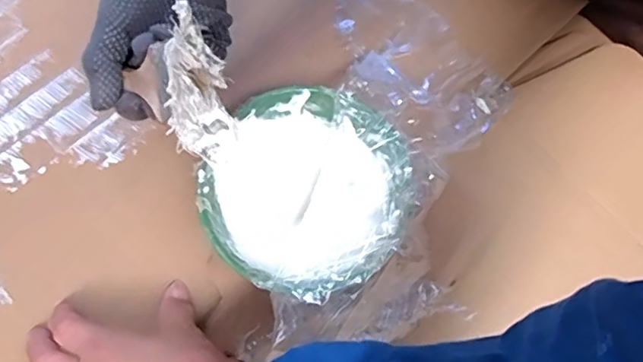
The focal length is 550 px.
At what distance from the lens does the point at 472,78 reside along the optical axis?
0.45 metres

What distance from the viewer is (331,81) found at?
0.43 meters

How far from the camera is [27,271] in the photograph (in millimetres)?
383

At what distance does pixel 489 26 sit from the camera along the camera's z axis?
457 mm

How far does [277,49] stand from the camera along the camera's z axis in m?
0.44

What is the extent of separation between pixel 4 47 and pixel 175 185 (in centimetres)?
18.5

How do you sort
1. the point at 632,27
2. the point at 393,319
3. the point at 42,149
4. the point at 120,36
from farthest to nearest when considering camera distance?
the point at 632,27 → the point at 42,149 → the point at 393,319 → the point at 120,36

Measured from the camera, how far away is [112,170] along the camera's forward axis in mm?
407

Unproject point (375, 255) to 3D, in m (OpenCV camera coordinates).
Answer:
(0.032, 0.045, 0.328)

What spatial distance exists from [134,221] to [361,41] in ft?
0.74

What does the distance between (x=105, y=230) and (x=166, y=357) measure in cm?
13.2

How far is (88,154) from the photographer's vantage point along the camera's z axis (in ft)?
1.34

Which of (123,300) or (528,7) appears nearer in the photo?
(123,300)

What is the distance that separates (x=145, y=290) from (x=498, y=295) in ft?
0.86

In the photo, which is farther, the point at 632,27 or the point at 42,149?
the point at 632,27

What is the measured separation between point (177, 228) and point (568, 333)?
0.28m

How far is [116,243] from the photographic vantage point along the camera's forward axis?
394 mm

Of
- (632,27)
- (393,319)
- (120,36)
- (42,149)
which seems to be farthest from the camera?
(632,27)

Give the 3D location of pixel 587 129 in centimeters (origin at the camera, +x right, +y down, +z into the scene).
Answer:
(22.6, -4.4, 46.3)

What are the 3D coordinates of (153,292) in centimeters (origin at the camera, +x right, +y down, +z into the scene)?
(-11.8, 7.8, 38.3)

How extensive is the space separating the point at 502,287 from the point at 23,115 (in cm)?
39.2

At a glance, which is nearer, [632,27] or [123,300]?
[123,300]

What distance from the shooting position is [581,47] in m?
0.47
